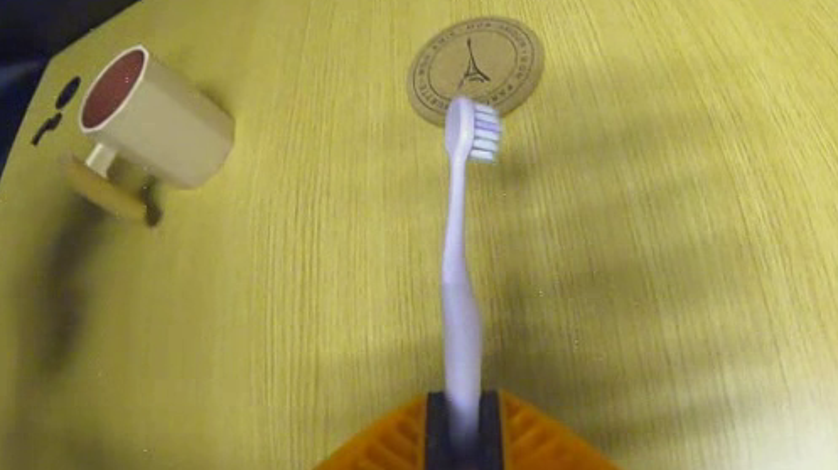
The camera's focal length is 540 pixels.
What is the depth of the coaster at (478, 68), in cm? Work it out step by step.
Actual size ≈ 8.8 cm
Opposite edges: (408, 78), (541, 57)
Apparent size = √((541 − 408)² + (78 − 57)²) = 135 px
Distance = focal length × actual size / apparent size = 540 × 8.8 / 135 = 35.2 cm
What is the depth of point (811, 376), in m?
0.18
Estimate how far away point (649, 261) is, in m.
0.24
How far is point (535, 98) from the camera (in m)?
0.31
